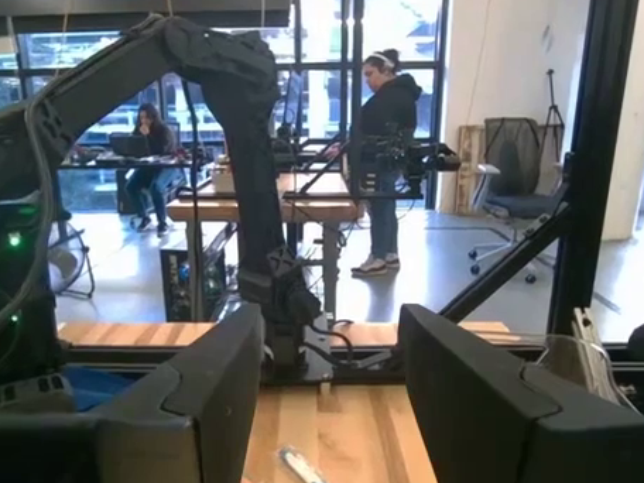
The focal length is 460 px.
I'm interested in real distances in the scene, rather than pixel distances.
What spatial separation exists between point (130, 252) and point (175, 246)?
159.2 cm

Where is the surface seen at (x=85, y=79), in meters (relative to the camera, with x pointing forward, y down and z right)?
(0.359, -0.131, -0.192)

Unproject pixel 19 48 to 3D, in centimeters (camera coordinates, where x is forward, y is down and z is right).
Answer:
(405.0, -178.5, -280.2)

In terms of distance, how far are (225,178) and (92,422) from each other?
81.76 inches

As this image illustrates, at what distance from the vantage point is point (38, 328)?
0.342 metres

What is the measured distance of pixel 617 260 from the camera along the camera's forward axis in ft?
11.754

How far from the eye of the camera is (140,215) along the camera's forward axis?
13.109 ft

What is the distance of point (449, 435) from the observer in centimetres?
8.1

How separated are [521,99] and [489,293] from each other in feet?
12.416

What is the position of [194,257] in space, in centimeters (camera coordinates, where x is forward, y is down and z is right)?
(187.2, 6.8, -53.1)

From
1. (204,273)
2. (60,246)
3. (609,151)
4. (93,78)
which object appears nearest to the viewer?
(93,78)

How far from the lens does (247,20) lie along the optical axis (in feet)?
13.064

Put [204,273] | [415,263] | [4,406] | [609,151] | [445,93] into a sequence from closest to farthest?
[4,406] < [609,151] < [204,273] < [415,263] < [445,93]

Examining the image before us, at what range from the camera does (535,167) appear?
329.2 cm

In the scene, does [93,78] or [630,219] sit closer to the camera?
[93,78]

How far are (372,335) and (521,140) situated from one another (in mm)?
3044

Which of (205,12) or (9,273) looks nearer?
(9,273)

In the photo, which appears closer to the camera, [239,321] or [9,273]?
[239,321]

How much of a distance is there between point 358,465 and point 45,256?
0.352 metres

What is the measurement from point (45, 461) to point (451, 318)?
0.585 m

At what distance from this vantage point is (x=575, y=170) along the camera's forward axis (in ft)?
1.756

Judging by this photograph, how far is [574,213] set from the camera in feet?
1.798

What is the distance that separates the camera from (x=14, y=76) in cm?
411.9
